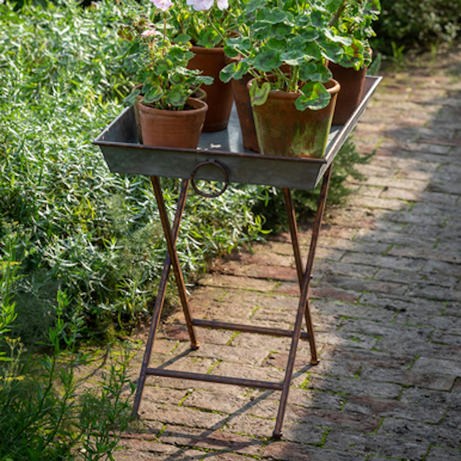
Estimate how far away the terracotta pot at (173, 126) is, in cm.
477.3
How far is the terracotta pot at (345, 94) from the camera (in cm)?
546.1
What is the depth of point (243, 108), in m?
5.062
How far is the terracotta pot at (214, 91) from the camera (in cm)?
537.9
